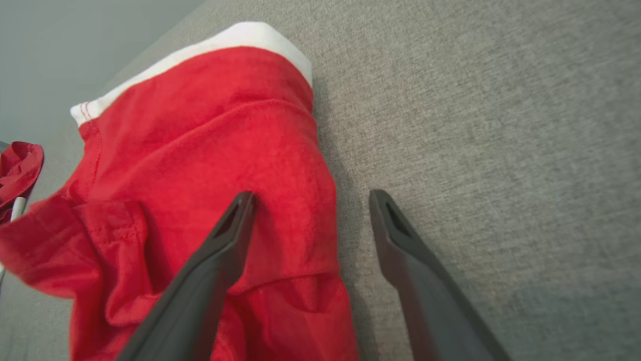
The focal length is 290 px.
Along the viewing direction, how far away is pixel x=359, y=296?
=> About 10.3 cm.
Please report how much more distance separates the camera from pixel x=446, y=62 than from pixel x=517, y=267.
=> About 2.7 cm.
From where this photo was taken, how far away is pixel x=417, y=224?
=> About 10.0 cm.
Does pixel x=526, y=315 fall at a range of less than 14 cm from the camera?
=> Yes.
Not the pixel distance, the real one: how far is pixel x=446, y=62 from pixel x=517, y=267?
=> About 7.6 cm.
